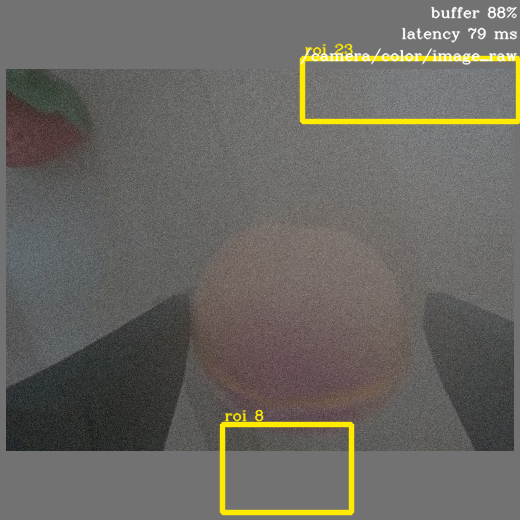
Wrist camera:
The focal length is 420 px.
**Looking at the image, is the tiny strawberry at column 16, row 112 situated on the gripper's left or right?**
left

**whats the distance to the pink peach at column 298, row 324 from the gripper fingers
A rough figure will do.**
0.02 meters

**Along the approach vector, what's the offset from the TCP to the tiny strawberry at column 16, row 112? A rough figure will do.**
0.02 meters

